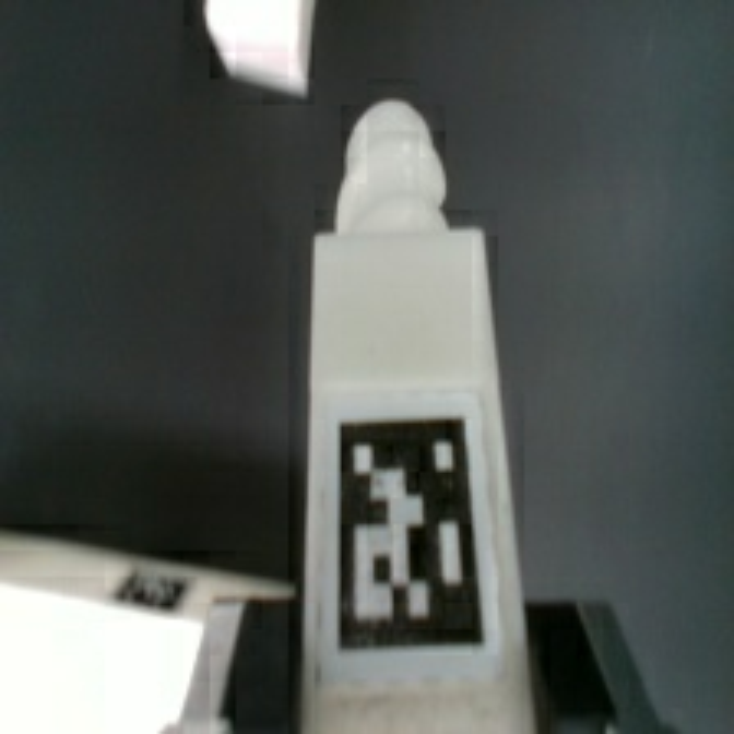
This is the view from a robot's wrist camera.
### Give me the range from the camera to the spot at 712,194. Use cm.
20.6

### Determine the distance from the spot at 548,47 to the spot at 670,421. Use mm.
96

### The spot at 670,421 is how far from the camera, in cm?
20.8

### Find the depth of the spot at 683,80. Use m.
0.204

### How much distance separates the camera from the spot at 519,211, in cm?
20.3

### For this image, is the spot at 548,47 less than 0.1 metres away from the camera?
No

